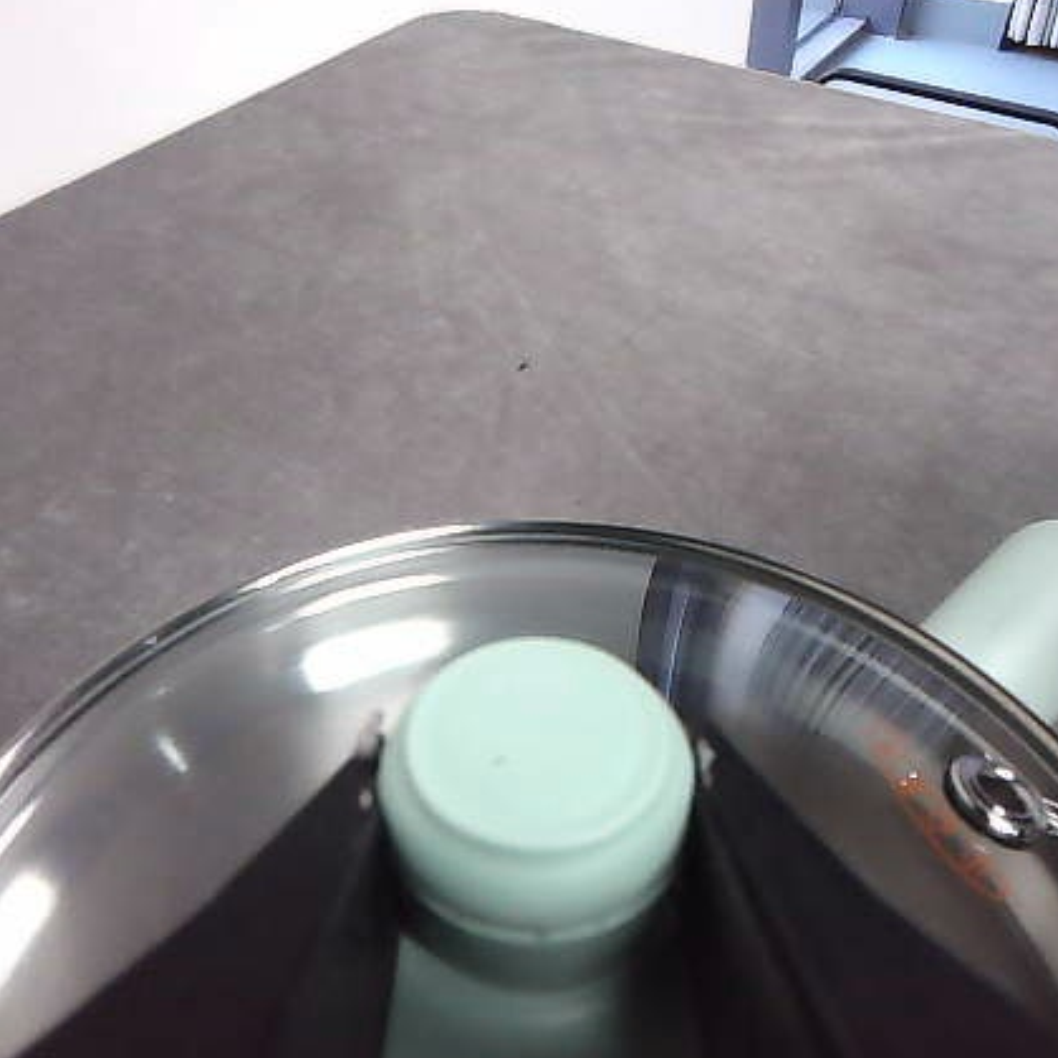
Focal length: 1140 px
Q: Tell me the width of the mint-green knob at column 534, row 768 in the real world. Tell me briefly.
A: It measures about 1.1 in.
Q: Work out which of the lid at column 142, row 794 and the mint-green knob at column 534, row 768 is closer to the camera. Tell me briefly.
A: The mint-green knob is in front.
